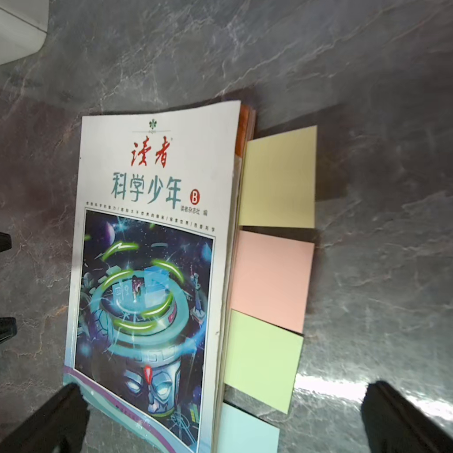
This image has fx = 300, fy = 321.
Using screen coordinates where y increases downward, is the dy needed to move a cursor from the pink sticky note seen at column 272, row 270 to the book positive or negative?
(A) negative
(B) positive
(A)
In a horizontally flipped copy of this image, which side of the book would the yellow sticky note seen at column 277, row 185 be on, left or right?
(A) left
(B) right
(A)
If you're looking at the book in the image and want to look at the pink sticky note seen at column 272, row 270 next, which way do you shift your gaze, left or right?
(A) right
(B) left
(A)
